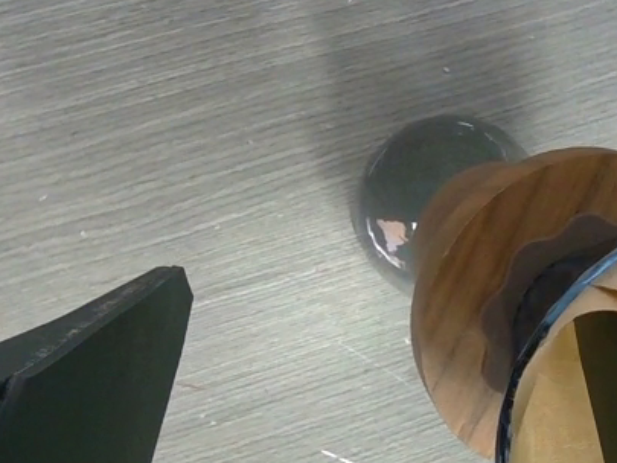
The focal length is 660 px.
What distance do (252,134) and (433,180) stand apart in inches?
3.44

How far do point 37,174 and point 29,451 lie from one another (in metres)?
0.23

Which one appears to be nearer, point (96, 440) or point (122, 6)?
point (96, 440)

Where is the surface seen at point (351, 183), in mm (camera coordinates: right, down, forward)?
(21, -23, 311)

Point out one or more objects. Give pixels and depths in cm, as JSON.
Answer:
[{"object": "wooden collar", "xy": [489, 265], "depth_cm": 17.4}]

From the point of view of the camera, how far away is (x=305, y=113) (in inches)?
11.80

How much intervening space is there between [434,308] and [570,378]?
48mm

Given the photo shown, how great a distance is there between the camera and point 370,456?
1.159ft

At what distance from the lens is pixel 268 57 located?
291 millimetres

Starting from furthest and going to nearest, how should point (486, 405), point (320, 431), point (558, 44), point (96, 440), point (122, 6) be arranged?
point (320, 431), point (558, 44), point (122, 6), point (486, 405), point (96, 440)

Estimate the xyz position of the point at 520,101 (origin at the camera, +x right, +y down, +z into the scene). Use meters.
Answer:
(0.103, -0.063, 0.307)

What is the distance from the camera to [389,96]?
30.1 centimetres

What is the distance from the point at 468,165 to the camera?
12.17 inches

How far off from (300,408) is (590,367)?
0.748 feet

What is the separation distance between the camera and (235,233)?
312mm

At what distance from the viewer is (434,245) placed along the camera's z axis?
18.1 centimetres

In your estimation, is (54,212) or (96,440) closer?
(96,440)

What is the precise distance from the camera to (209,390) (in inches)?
13.12
